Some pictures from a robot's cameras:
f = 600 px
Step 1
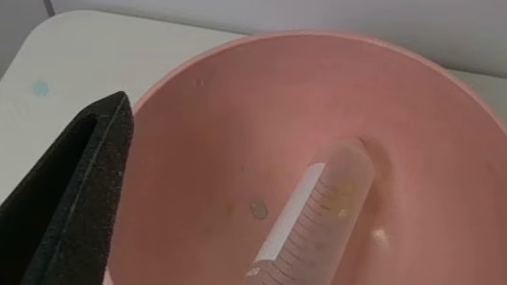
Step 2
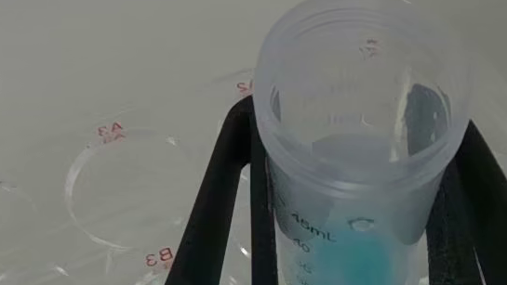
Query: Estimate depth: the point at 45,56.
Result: approx. 10.2 inches
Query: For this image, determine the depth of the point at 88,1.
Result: approx. 10.9 inches
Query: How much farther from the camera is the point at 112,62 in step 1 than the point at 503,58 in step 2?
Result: 2.6 inches
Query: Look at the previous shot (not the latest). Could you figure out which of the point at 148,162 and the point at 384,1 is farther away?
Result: the point at 384,1
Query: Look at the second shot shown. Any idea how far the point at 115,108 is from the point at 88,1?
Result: approx. 2.5 inches
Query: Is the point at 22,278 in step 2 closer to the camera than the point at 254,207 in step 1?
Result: yes
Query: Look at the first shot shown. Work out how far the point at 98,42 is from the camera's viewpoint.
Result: approx. 13.4 inches
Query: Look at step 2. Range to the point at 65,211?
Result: approx. 8.7 inches
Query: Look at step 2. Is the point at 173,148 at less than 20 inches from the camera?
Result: yes
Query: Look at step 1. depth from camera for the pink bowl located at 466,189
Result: approx. 9.1 inches
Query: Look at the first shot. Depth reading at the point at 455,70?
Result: approx. 13.0 inches
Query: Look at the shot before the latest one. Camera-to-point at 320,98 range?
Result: approx. 10.3 inches
